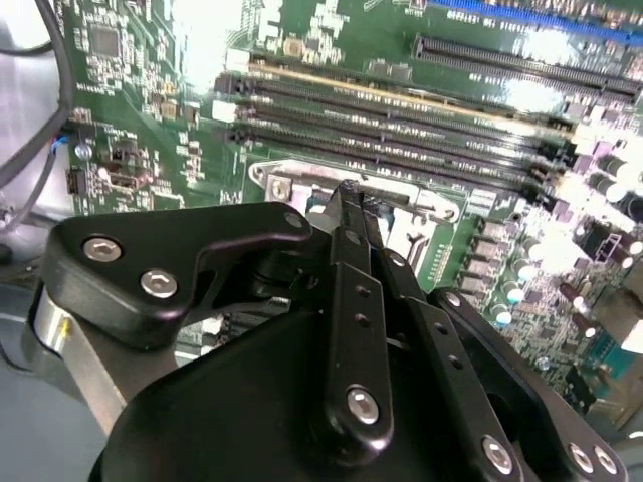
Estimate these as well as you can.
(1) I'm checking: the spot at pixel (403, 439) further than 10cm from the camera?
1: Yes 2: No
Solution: 2
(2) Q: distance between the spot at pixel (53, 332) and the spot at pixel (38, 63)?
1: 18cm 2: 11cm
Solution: 1
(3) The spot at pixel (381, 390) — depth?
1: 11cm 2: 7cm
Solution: 2
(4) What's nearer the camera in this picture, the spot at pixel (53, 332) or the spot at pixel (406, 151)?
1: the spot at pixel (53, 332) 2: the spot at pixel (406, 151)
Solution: 1
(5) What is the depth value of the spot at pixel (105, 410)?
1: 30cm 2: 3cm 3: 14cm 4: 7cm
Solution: 4
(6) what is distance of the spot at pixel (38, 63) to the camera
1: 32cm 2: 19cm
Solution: 2
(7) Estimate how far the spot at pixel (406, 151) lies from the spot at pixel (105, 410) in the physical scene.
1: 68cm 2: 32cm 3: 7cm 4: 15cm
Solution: 4
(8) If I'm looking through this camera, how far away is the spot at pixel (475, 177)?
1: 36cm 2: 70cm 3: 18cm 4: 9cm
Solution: 3
